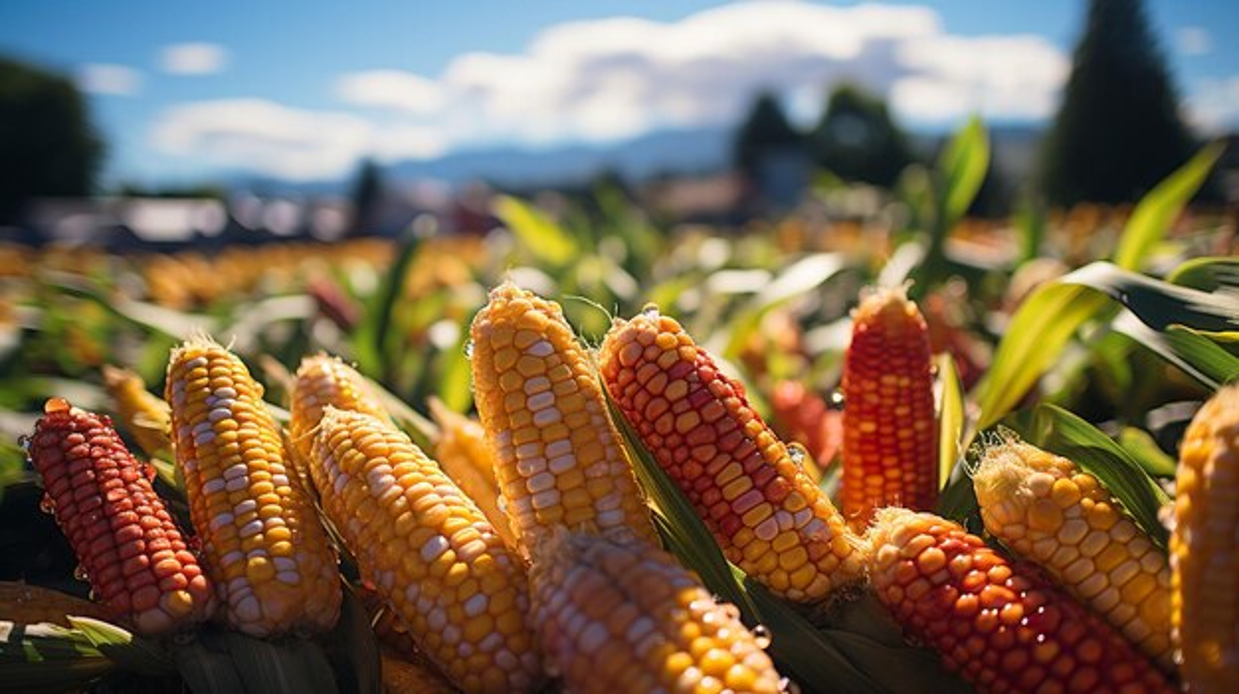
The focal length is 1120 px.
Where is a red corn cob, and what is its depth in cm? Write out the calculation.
Location: (727, 459)
Edge pixels: (616, 321), (832, 590)
Size in the image = √((832 - 616)² + (590 - 321)²) = 345 px
Physical size ≈ 16.8 cm
Depth = focal length × physical size / size in the image = 1120 × 16.8 / 345 = 54.5 cm
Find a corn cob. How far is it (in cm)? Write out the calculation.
Location: (246, 499)
Edge pixels: (190, 341), (301, 629)
Size in the image = √((301 - 190)² + (629 - 341)²) = 309 px
Physical size ≈ 15.8 cm
Depth = focal length × physical size / size in the image = 1120 × 15.8 / 309 = 57.3 cm
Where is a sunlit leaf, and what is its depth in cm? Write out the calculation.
Location: (1162, 208)
Edge pixels: (1117, 263), (1218, 143)
Size in the image = √((1218 - 1117)² + (263 - 143)²) = 157 px
Physical size ≈ 14.8 cm
Depth = focal length × physical size / size in the image = 1120 × 14.8 / 157 = 105.6 cm
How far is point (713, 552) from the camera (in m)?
0.55
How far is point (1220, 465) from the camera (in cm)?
44.7
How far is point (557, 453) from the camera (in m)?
0.54
